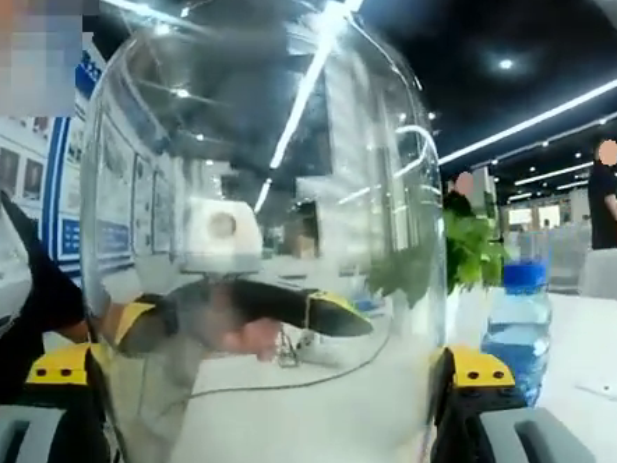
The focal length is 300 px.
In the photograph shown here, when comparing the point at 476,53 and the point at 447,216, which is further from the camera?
the point at 476,53

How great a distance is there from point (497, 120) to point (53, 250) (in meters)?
5.046

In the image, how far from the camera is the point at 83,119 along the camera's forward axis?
1.617 metres

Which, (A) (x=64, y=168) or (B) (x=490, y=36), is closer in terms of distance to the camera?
(A) (x=64, y=168)

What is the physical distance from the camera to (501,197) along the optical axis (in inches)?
204.42

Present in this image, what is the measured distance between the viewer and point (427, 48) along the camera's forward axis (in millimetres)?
2358

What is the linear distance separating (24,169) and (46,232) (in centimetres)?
44.3

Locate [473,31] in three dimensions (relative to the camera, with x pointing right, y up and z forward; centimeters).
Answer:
(164.9, 180.1, 197.7)

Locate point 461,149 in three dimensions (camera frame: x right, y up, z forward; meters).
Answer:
(2.612, 1.295, 4.361)

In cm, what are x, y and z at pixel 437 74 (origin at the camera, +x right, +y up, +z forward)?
(150.3, 168.9, 273.2)

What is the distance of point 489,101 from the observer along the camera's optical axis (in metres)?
2.979

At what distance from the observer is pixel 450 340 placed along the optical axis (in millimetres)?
611

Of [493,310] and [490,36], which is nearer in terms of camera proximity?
[493,310]

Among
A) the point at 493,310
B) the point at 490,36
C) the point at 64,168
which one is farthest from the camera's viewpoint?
the point at 490,36

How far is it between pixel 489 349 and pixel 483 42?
9.622 ft

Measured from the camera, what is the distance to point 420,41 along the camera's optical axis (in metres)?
2.282

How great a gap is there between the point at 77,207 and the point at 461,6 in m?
3.525

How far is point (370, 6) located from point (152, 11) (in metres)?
1.758

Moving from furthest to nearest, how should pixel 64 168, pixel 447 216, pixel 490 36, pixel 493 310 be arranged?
pixel 490 36
pixel 64 168
pixel 493 310
pixel 447 216

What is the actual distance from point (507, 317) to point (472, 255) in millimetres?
371

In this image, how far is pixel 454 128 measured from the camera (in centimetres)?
379.3

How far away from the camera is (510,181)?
4.962 meters

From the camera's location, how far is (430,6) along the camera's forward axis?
5.972ft
